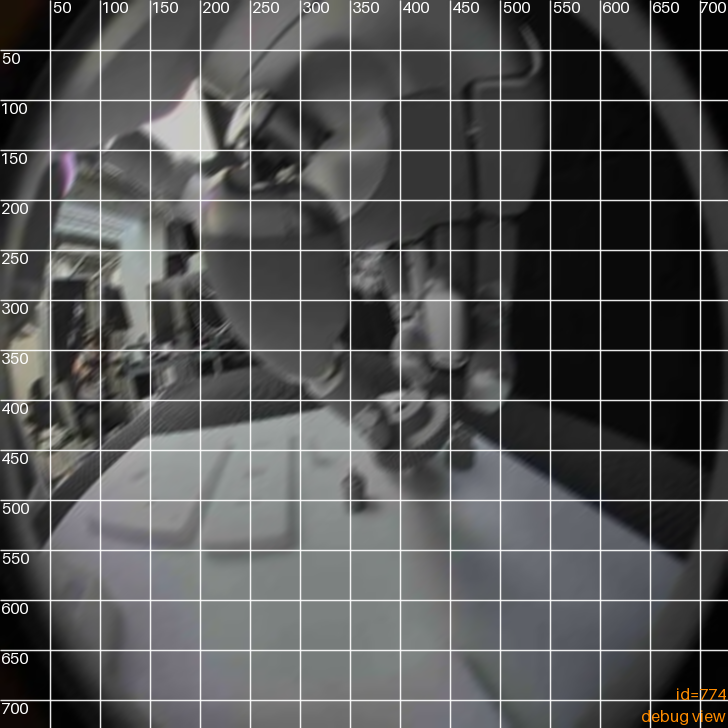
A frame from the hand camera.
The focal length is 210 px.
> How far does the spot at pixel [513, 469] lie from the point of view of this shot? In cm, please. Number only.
12
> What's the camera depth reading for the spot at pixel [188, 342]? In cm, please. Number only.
88
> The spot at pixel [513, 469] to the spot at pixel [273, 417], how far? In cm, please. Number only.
26
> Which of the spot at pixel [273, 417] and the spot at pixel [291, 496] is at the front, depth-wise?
spot at pixel [291, 496]
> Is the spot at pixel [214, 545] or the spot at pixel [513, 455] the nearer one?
spot at pixel [214, 545]
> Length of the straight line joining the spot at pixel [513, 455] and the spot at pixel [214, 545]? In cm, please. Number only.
21
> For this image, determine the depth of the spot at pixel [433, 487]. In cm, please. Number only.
12
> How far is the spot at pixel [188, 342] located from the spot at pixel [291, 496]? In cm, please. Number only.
125
